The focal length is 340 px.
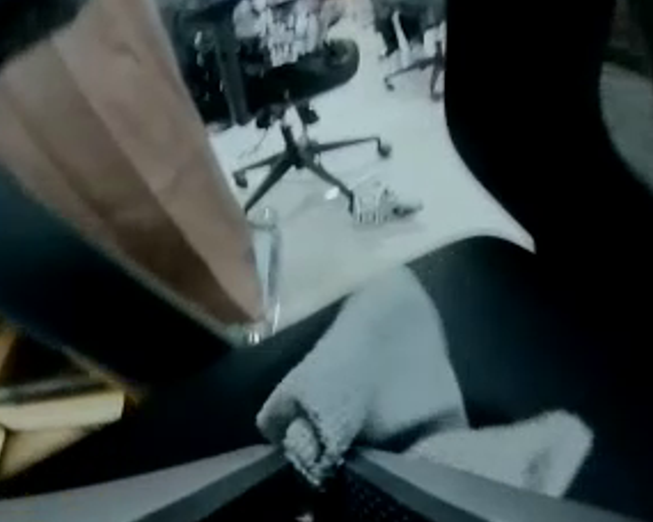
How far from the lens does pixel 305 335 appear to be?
160 millimetres

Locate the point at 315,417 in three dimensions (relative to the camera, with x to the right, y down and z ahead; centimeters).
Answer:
(-0.3, 4.8, 10.0)

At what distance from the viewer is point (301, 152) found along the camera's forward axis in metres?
1.28

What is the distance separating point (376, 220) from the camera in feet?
3.67

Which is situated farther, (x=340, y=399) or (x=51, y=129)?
(x=51, y=129)

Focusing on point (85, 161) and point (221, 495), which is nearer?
point (221, 495)

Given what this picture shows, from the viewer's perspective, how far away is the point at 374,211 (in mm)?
1103

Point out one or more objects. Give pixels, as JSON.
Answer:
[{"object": "cloth", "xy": [374, 362]}, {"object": "black chair seat", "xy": [514, 310]}]

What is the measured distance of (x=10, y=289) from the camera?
0.12m

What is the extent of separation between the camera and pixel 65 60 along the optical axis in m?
0.30

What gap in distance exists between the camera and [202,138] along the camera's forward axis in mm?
618

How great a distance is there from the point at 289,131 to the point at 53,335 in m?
1.26

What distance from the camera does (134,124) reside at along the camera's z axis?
1.338ft

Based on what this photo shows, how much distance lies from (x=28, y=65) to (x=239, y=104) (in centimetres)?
65.1

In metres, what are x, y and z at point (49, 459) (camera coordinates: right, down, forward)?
(-0.143, 0.101, 0.133)

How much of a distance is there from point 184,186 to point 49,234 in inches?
16.18

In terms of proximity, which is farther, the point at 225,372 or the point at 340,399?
the point at 225,372

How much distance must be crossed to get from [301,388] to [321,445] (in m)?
0.02
